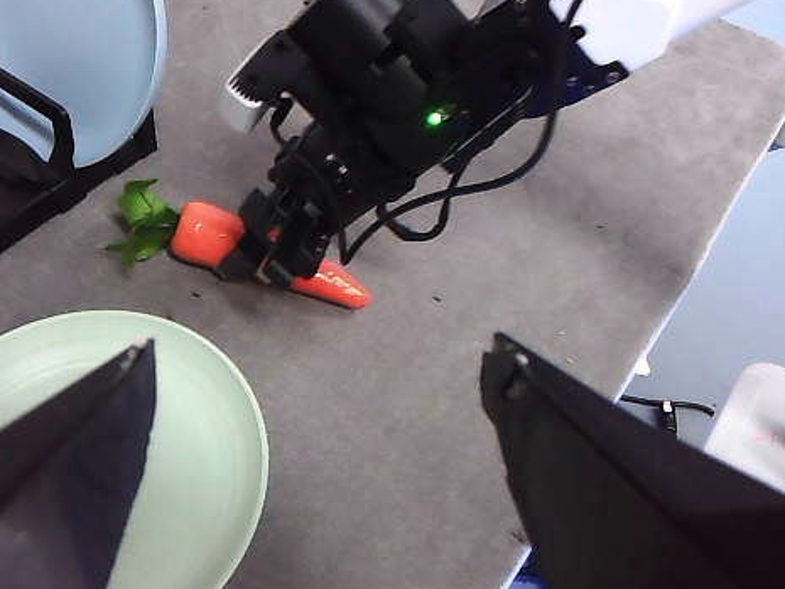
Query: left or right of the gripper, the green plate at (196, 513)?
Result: Left.
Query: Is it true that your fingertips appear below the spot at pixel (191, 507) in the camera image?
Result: No.
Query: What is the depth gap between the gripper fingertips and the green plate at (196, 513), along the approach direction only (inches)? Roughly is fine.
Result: 9in.
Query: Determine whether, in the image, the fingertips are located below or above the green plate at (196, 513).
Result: Above.
